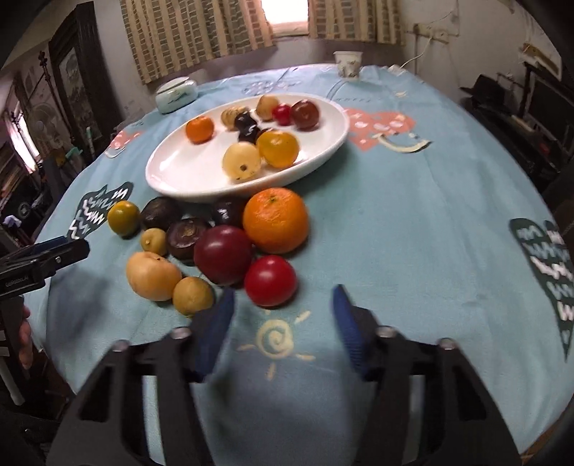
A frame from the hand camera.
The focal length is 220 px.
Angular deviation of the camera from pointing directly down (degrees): 39
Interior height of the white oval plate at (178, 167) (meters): 0.03
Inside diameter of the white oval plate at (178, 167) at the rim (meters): 0.25
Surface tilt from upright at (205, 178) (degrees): 89
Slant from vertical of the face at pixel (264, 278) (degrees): 70
